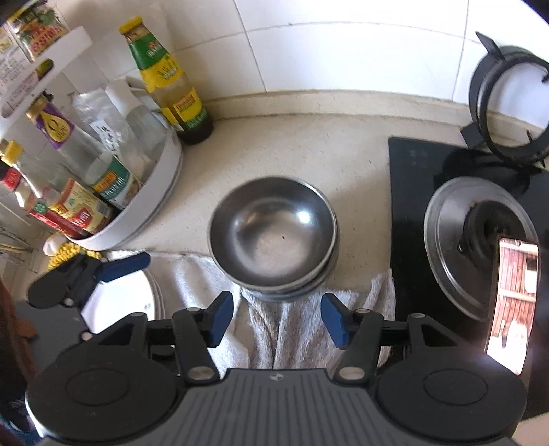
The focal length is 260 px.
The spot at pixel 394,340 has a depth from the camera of 3.3 in.
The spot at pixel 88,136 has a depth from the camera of 10.0 in.
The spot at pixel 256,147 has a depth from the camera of 15.7 in.
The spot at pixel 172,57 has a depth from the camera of 12.0 in.
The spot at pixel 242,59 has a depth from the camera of 13.3 in.
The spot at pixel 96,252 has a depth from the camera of 14.5 in.
